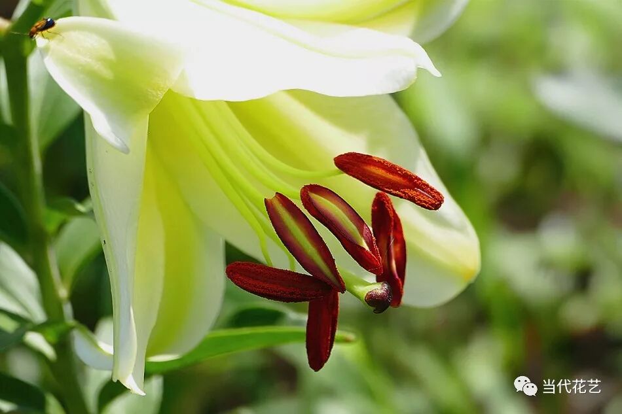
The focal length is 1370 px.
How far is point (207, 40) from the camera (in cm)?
27.3
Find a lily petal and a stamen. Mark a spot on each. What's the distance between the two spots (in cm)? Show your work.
Lily petal: pixel (151, 259), depth ~ 30.9 cm
Stamen: pixel (276, 282), depth ~ 29.4 cm
Difference in the image plane ~ 2.9 cm
Depth difference = 30.9 - 29.4 = 1.5 cm
Distance = sqrt(difference in the image plane**2 + depth difference**2) = sqrt(2.9**2 + 1.5**2) = 3.3 cm
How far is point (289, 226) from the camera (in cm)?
29.5
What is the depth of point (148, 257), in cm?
30.7
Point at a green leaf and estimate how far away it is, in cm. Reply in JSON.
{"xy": [237, 344], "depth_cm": 32.6}
